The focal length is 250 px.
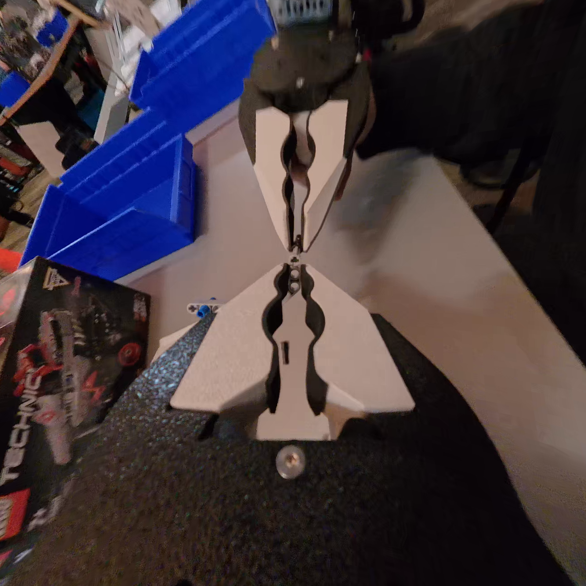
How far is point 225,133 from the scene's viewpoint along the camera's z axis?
468mm

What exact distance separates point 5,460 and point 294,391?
9.79 inches

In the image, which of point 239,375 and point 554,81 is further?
point 554,81

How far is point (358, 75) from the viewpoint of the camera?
0.540 ft

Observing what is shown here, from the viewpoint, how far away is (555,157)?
0.589ft

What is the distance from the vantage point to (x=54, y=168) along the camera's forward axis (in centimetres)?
245.4

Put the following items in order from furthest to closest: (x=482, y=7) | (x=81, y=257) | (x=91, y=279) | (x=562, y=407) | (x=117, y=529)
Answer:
1. (x=482, y=7)
2. (x=81, y=257)
3. (x=91, y=279)
4. (x=562, y=407)
5. (x=117, y=529)

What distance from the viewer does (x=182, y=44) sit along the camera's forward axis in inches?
21.67

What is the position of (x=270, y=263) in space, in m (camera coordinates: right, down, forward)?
(-0.029, -0.038, 0.314)

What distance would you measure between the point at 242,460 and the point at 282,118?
19.6cm

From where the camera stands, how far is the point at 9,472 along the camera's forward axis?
0.673 ft

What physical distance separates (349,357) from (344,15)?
710 millimetres

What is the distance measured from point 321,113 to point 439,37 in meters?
0.147

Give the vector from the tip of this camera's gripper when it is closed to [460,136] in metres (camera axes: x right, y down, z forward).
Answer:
(0.160, -0.135, 0.082)

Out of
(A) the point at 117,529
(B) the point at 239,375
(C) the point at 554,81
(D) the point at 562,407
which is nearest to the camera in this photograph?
(A) the point at 117,529

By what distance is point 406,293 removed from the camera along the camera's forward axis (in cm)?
23.1

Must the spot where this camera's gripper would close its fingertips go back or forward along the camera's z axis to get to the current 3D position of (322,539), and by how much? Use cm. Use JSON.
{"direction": "back", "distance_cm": 11.2}

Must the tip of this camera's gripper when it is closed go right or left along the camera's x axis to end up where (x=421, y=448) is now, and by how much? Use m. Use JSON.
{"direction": "right", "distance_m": 0.029}

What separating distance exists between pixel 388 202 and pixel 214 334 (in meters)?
0.255

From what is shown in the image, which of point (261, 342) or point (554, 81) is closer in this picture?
point (261, 342)

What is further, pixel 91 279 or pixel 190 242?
pixel 190 242

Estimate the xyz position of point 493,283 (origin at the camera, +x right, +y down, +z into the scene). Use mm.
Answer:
(167, -8, 205)

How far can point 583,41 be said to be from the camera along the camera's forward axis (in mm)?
156

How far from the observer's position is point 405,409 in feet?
0.210

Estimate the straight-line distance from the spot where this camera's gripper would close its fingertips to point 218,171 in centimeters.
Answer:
36.7

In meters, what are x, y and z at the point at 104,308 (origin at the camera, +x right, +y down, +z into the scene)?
(-0.247, 0.020, 0.321)

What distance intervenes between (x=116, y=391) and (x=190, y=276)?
6.79 inches
